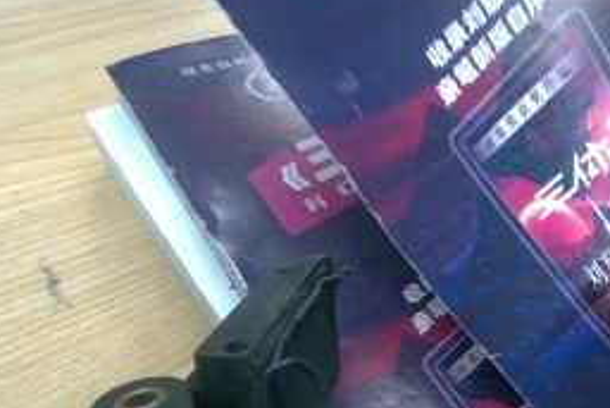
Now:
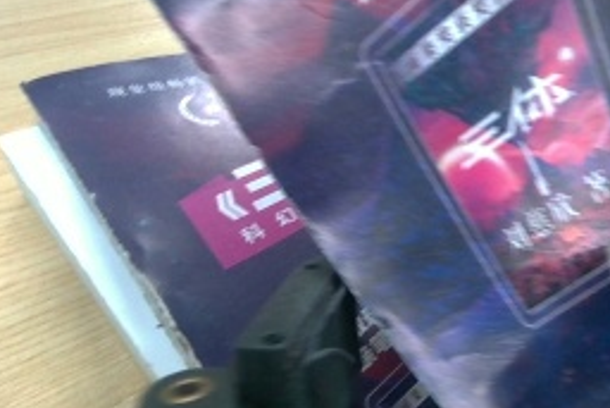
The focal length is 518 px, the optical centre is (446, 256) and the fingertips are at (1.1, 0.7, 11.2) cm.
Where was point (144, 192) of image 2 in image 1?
[216, 165]
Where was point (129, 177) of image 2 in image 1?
[203, 152]
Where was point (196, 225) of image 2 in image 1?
[264, 195]
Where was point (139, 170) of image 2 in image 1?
[211, 145]
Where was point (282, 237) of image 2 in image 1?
[343, 207]
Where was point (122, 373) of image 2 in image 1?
[197, 331]
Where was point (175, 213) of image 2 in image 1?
[244, 185]
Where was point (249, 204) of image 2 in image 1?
[311, 175]
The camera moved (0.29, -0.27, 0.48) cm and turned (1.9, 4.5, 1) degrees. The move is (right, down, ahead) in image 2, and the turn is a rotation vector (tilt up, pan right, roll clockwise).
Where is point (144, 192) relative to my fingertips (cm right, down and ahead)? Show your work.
Match in image 1: (216, 165)
Lens distortion: small, but the shift is too small to rely on once the turn is undone
Depth ≈ 12.4 cm
Right of the camera = (x - centre x) * depth / focal length = (144 - 446) * 12.4 / 518 = -7.2 cm
Down from the camera = (y - centre y) * depth / focal length = (192 - 256) * 12.4 / 518 = -1.5 cm
From the fingertips = (right, down, depth) - fingertips = (-7.2, -1.5, 12.4) - (1.1, 0.7, 11.2) = (-8.3, -2.2, 1.2) cm
Is that point where the fingertips would close? no
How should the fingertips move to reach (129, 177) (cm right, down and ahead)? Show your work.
Match in image 1: (203, 152)
Lens distortion: small
Without the rotation = (203, 152) rotated by (-1.9, -4.5, -1) degrees = (151, 171)
Disparity in x = 151 - 129 = 22 px
Pixels from centre = 151 - 446 = -295 px
Depth = (focal length * move right - pixels from centre * move ahead) / disparity = (518 * 0.29 - (-295) * 0.48) / 22 = (150.22 - (-141.6)) / 22 = 291.82 / 22 = 13.3 cm
Right of the camera = (x - centre x) * depth / focal length = (129 - 446) * 13.3 / 518 = -8.1 cm
Down from the camera = (y - centre y) * depth / focal length = (177 - 256) * 13.3 / 518 = -2.0 cm
From the fingertips = (right, down, depth) - fingertips = (-8.1, -2.0, 13.3) - (1.1, 0.7, 11.2) = (-9.2, -2.7, 2.1) cm
Is that point where the fingertips would close? no
